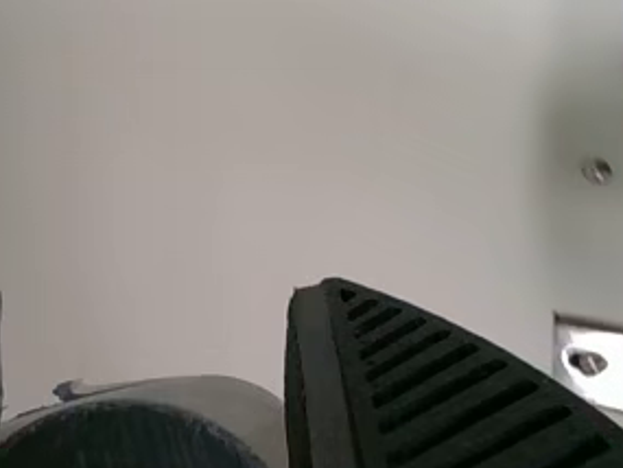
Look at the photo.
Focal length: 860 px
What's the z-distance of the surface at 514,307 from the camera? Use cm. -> I'd say 37.4 cm.
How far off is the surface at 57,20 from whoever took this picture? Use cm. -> Depth: 41.0 cm.
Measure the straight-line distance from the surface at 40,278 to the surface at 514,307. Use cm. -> About 20.0 cm.
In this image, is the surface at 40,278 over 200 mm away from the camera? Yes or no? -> yes
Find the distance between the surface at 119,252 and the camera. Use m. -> Approximately 0.358 m.
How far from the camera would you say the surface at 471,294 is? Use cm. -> Somewhere near 37.4 cm.
